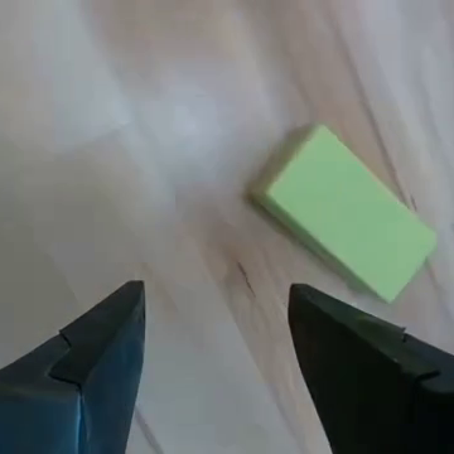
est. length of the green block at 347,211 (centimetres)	6.7
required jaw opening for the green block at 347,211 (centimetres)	3.3
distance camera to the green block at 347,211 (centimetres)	13.6
